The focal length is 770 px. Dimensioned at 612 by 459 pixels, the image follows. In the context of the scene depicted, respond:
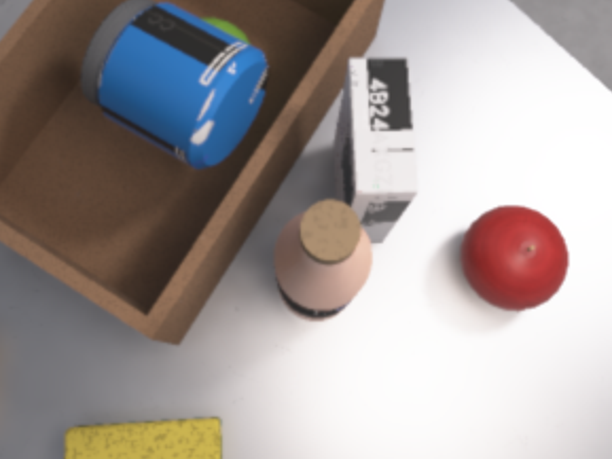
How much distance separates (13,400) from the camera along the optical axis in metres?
0.588

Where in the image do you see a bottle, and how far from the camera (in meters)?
(322, 244), 0.378 meters

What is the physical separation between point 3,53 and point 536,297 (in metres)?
0.404

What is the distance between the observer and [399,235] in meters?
0.614

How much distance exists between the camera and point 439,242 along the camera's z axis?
24.18 inches

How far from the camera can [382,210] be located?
19.02 inches

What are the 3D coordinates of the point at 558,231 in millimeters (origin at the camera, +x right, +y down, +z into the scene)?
(181, 1, 555)

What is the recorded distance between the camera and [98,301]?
0.482m

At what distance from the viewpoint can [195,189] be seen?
61.5 centimetres

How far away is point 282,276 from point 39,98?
0.861 feet

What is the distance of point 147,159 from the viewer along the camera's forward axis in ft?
2.029

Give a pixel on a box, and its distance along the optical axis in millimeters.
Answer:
(375, 144), 438 millimeters

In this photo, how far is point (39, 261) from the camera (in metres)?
0.486

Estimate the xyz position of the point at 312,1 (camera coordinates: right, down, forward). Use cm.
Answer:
(0.5, -19.1, 62.5)
